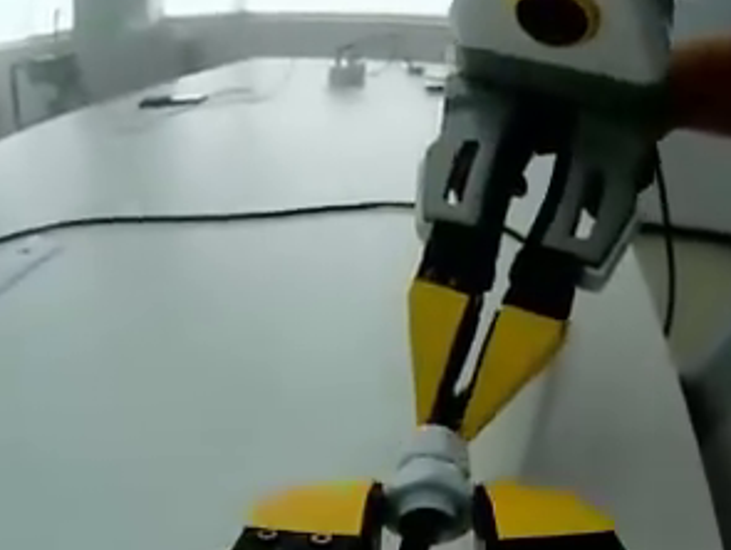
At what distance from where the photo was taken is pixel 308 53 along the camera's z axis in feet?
8.06

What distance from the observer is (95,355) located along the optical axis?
0.34 metres

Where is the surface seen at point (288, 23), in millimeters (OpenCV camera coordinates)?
(-414, -1255, 2413)

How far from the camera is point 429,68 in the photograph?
168.3 centimetres

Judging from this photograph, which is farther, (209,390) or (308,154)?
(308,154)

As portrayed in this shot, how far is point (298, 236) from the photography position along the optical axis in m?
0.51

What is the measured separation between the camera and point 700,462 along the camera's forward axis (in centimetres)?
24.8

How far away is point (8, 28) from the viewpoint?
2937 mm

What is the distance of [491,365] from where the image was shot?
163mm

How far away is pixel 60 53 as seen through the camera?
2757 mm

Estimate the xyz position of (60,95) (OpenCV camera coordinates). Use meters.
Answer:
(-1.857, -1.028, 2.629)

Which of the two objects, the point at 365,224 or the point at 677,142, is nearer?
the point at 365,224

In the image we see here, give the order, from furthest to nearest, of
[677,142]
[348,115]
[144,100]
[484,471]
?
1. [677,142]
2. [144,100]
3. [348,115]
4. [484,471]

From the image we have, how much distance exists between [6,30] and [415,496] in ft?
14.32

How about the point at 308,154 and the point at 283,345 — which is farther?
the point at 308,154

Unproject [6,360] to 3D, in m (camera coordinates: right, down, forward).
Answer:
(-0.274, 0.067, 0.326)

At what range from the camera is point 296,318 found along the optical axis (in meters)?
0.39

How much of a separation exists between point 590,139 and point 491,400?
3.89 inches

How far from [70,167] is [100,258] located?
0.36 metres

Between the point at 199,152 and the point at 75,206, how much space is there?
238mm

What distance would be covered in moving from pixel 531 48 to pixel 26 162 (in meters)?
0.90

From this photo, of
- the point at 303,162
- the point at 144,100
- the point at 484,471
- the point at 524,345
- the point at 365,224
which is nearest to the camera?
the point at 524,345

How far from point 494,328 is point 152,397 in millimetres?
236
